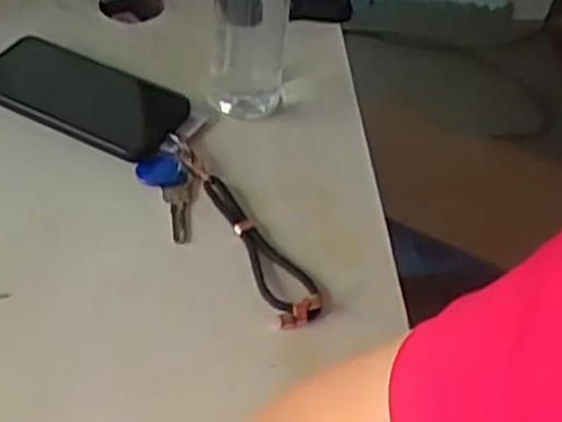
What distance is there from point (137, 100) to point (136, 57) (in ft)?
0.16

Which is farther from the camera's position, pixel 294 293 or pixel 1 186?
pixel 1 186

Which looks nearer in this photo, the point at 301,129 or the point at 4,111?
the point at 4,111

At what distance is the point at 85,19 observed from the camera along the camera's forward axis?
67.9cm

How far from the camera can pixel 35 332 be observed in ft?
1.50

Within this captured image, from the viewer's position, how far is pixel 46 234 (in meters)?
0.53

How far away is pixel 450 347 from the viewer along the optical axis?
1.059 ft

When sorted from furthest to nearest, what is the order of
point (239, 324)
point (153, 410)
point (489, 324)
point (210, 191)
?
1. point (210, 191)
2. point (239, 324)
3. point (153, 410)
4. point (489, 324)

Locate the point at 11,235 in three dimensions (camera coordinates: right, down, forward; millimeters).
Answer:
(-181, 16, 515)

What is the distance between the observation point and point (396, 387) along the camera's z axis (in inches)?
13.14

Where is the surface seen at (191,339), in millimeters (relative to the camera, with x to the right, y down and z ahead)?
(-56, 81, 486)

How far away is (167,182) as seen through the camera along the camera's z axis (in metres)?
0.57

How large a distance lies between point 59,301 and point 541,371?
0.980ft

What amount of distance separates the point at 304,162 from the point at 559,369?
1.649 ft

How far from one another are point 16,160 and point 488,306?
1.289 ft

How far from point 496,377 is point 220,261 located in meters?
0.26

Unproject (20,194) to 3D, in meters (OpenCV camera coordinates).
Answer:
(-0.189, -0.012, 0.558)

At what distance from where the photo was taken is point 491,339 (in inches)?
12.16

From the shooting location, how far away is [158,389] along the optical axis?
45.4 cm

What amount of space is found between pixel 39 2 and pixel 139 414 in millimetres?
391

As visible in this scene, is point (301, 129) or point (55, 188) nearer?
point (55, 188)

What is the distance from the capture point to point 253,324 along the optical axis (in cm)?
49.2

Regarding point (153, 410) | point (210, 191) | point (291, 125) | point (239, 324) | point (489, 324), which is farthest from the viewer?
point (291, 125)
